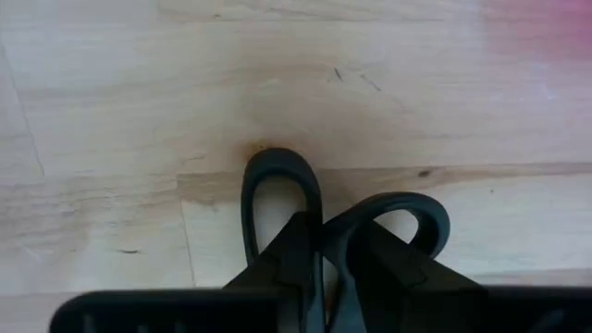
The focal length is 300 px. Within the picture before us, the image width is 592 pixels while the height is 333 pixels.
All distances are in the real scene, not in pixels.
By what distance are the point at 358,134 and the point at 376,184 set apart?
1.8cm

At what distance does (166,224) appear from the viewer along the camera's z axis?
0.324ft

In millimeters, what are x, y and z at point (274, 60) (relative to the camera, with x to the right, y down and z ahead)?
(-7, -30, 82)

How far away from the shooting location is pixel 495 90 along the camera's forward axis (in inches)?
3.41

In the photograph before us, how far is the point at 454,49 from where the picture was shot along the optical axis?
0.269 ft

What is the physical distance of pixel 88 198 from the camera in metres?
0.095

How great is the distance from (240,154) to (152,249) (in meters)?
0.046

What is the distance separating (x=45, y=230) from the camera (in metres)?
0.097

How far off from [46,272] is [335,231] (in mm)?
100

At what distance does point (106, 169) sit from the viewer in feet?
0.301

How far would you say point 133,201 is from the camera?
9.6 centimetres

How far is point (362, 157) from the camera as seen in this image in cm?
9.3

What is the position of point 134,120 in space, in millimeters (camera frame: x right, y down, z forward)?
(-48, -14, 87)

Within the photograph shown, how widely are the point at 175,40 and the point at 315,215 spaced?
0.063 meters

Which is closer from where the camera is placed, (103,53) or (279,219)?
(103,53)

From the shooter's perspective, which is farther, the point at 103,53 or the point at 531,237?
the point at 531,237

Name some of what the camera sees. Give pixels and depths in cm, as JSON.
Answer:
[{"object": "scissors", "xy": [319, 217], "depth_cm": 9.3}]
